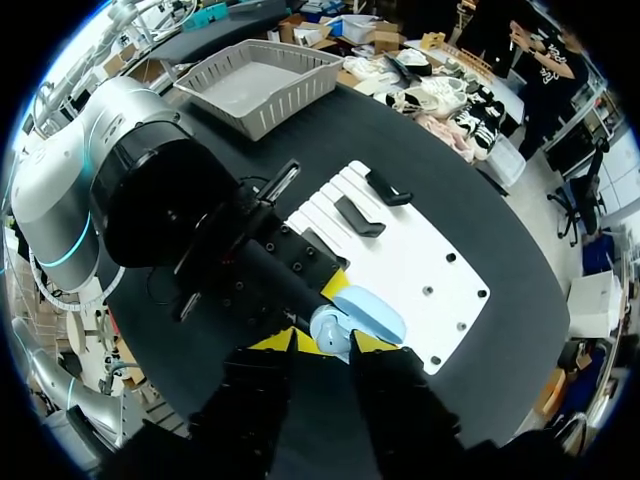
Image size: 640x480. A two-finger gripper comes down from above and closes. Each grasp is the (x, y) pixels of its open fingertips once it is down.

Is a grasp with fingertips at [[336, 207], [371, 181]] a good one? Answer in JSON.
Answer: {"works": false, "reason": "finger_hits_object"}

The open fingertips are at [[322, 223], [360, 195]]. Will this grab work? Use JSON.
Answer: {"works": true}

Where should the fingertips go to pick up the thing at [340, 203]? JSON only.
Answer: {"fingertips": [[344, 233], [366, 212]]}

